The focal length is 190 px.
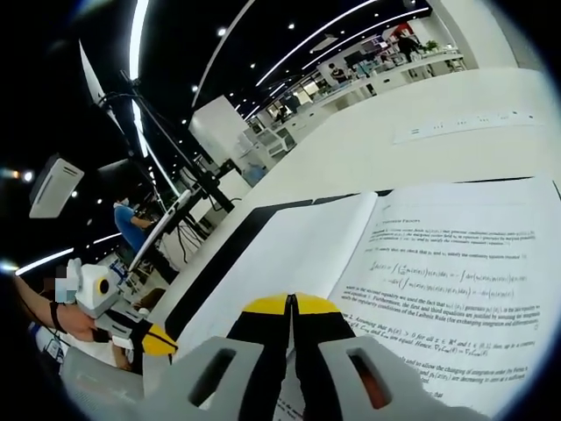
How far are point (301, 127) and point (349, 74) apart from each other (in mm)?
3698

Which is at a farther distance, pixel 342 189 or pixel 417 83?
pixel 417 83

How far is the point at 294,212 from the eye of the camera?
0.876 ft

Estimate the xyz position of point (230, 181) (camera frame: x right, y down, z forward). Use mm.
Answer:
(-618, -361, 1906)

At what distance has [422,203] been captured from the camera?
11.8cm

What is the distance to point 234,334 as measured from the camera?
0.202 ft

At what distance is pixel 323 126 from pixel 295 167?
0.38 metres

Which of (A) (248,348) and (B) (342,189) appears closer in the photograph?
(A) (248,348)

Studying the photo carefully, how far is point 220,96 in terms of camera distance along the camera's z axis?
4068mm

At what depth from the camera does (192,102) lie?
11.368 ft

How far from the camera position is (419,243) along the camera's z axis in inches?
3.91

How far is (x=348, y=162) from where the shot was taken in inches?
11.32

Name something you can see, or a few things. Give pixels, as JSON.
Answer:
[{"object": "printed page", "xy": [456, 254]}]

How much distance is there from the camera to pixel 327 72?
425.5 cm

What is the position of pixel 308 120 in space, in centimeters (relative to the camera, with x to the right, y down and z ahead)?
(29.3, -129.0, 230.2)

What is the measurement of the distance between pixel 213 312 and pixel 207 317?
0.01 m

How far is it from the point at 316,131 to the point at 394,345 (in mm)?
781

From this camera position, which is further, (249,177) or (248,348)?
(249,177)
